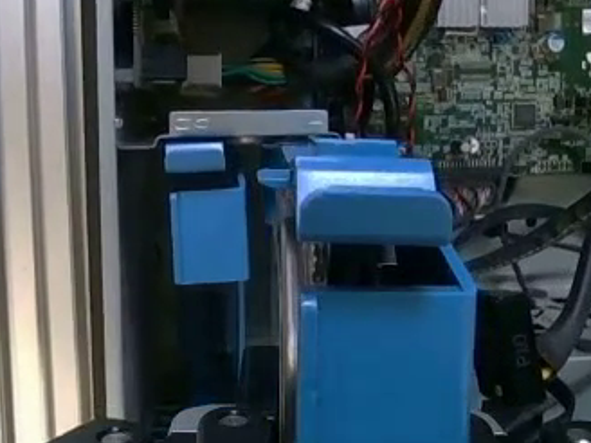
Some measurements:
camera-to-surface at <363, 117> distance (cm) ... 29
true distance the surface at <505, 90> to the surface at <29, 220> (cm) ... 24
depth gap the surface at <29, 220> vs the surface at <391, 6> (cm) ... 8
